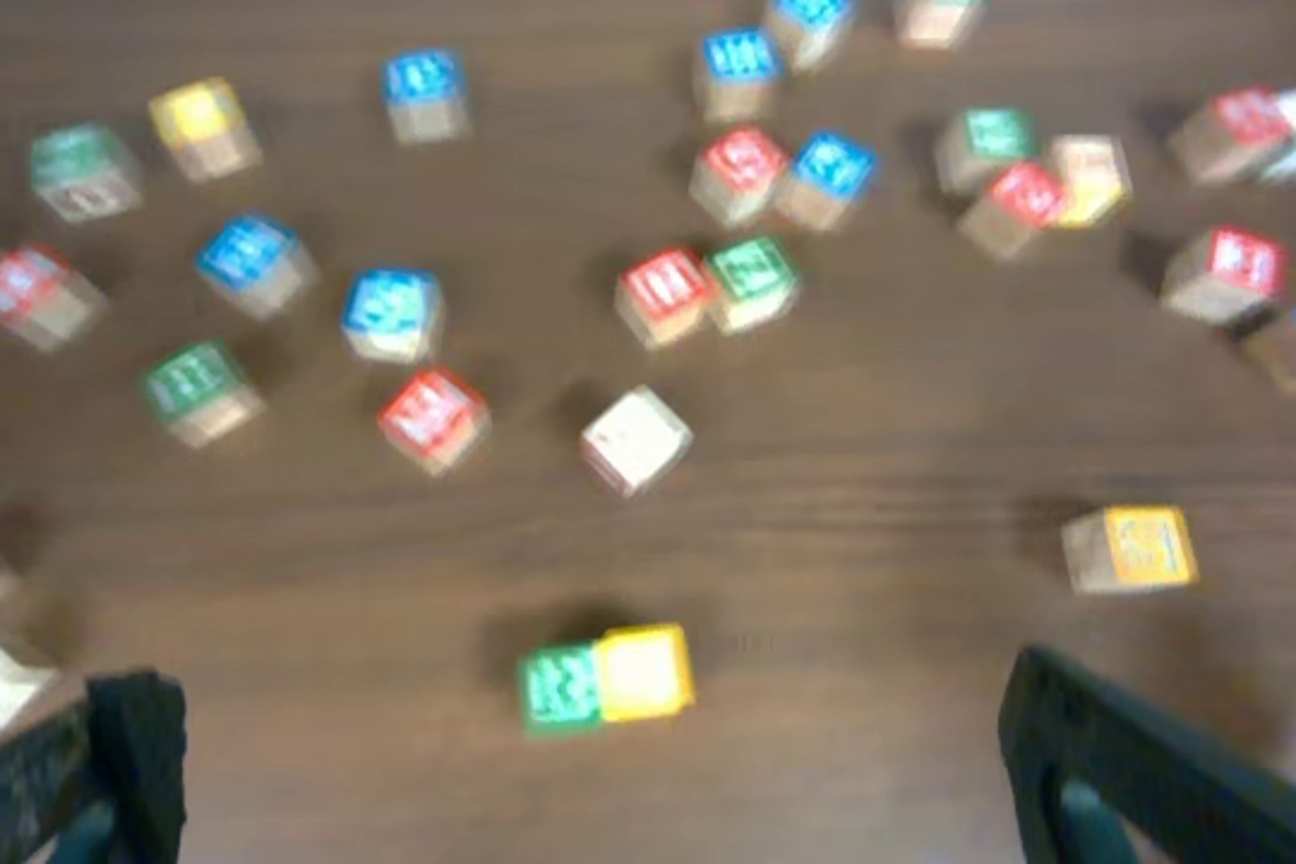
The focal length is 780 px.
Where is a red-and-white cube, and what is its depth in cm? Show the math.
Position in the image: (742, 164)
Endpoints: (705, 208), (771, 142)
Apparent size = √((771 - 705)² + (208 - 142)²) = 93 px
Physical size ≈ 4.6 cm
Distance from the camera = focal length · physical size / apparent size = 780 · 4.6 / 93 = 38.6 cm
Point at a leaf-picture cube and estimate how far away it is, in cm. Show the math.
Position in the image: (390, 322)
Endpoints: (392, 270), (392, 361)
Apparent size = 361 - 270 = 91 px
Physical size ≈ 4.3 cm
Distance from the camera = focal length · physical size / apparent size = 780 · 4.3 / 91 = 36.9 cm
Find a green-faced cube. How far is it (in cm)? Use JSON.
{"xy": [80, 159], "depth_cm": 39.1}
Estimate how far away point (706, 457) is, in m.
0.371
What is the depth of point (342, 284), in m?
0.402
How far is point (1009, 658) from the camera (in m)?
0.339
